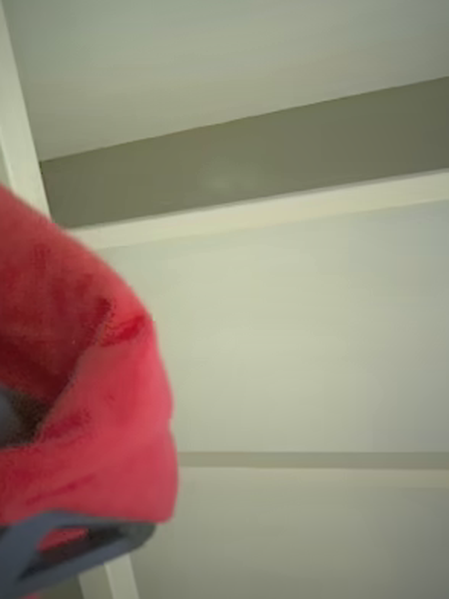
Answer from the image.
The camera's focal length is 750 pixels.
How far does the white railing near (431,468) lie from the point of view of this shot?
Measured from the camera, the white railing near (431,468) is 20.2 inches away.
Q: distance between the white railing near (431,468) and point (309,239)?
The white railing near (431,468) and point (309,239) sit about 11.4 inches from each other.
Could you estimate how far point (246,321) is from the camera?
Point (246,321) has a depth from the camera of 31.5 inches.
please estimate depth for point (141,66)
The picture puts point (141,66) at a depth of 31.8 inches.
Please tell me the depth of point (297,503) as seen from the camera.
Along the camera's viewing axis, point (297,503) is 29.1 inches out.
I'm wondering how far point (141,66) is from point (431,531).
The Euclidean distance from point (431,531) to point (141,66) measures 21.4 inches.
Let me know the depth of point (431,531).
The z-distance from the camera to point (431,531) is 27.7 inches.
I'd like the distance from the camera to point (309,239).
From where the picture was taken, point (309,239) is about 29.1 inches away.
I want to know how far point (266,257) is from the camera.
From the viewpoint of this photo, point (266,257) is 30.2 inches away.
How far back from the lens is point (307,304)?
In camera coordinates, point (307,304) has a depth of 30.3 inches.
